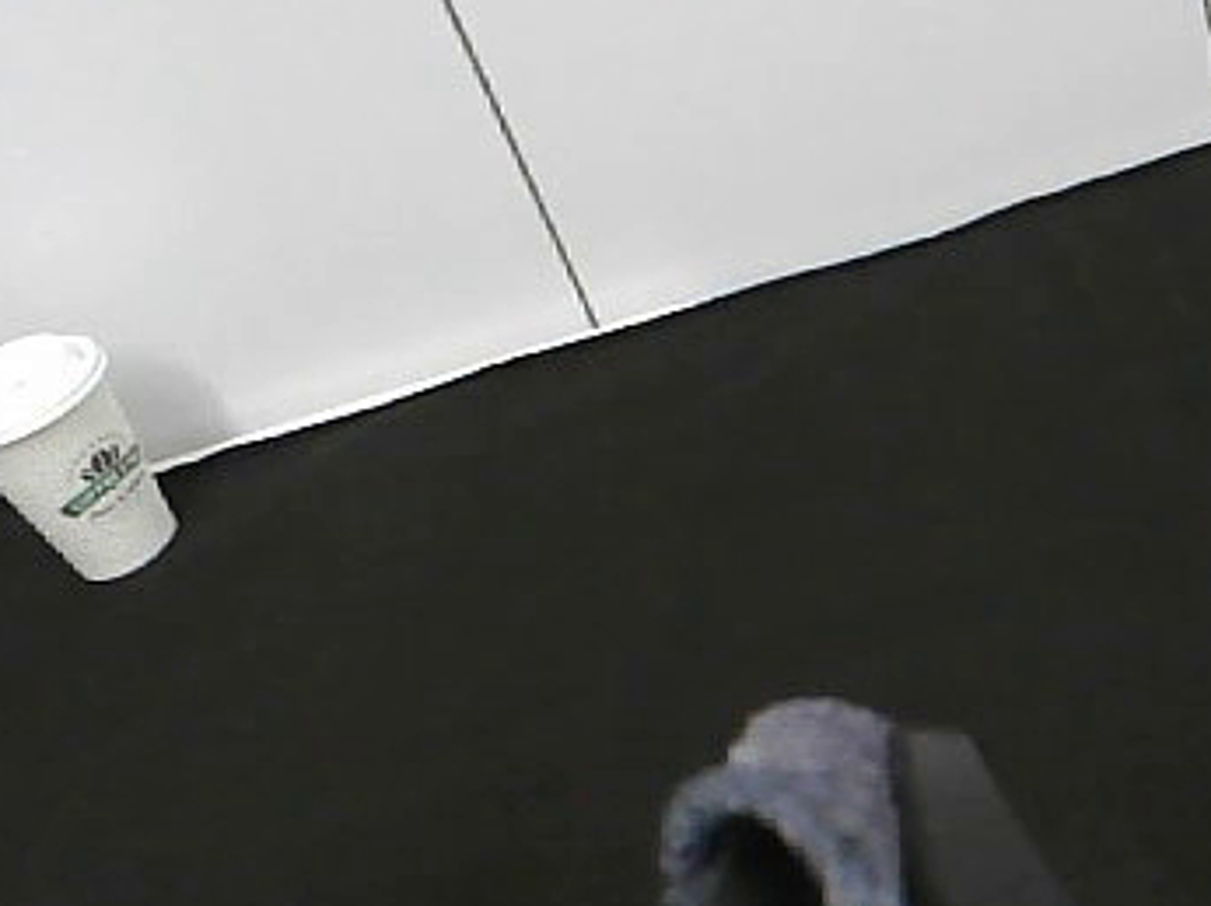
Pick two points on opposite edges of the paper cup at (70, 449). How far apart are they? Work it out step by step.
True span ≈ 7.6 cm
Edge pixels: (15, 509), (115, 401)
Span in the image = √((115 - 15)² + (509 - 401)²) = 147 px
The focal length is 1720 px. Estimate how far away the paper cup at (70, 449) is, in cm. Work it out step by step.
Depth = focal length × true span / span in the image = 1720 × 7.6 / 147 = 88.9 cm
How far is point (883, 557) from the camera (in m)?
0.806
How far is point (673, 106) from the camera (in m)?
0.989
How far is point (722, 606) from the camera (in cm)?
80.9
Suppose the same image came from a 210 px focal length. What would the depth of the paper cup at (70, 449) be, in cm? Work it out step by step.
Depth = focal length × true span / span in the image = 210 × 7.6 / 147 = 10.9 cm
